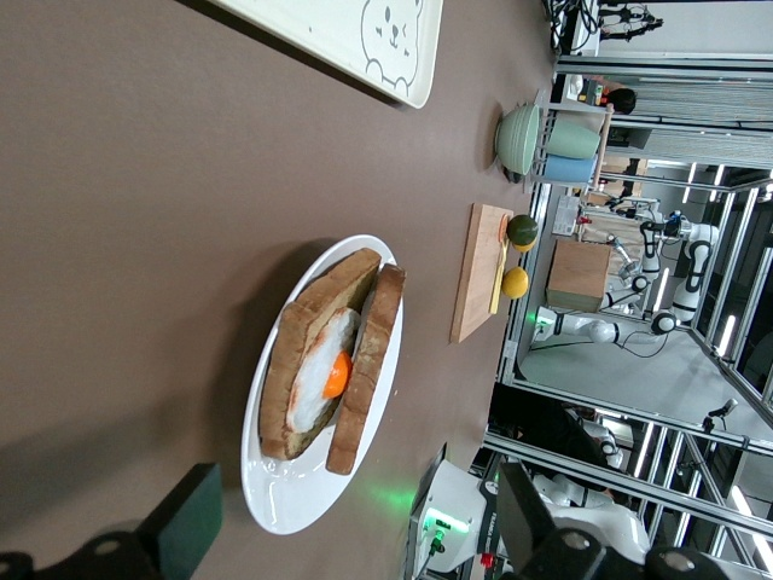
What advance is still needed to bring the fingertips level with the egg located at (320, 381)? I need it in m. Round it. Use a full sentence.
The gripper's remaining advance to be level with the egg located at (320, 381) is 0.13 metres.
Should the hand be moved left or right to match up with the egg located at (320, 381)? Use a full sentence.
Relative to my fingers, the egg located at (320, 381) is on my left.
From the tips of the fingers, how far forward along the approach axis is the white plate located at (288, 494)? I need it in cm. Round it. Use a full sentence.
The remaining forward travel before the fingers are even with the white plate located at (288, 494) is 17 centimetres.
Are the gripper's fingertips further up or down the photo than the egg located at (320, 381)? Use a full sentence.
The gripper's fingertips are further down in the photo.
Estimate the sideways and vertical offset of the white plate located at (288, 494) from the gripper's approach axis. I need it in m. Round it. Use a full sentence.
The sideways and vertical offset from the gripper's axis to the white plate located at (288, 494) is 0.06 metres left and 0.10 metres down.
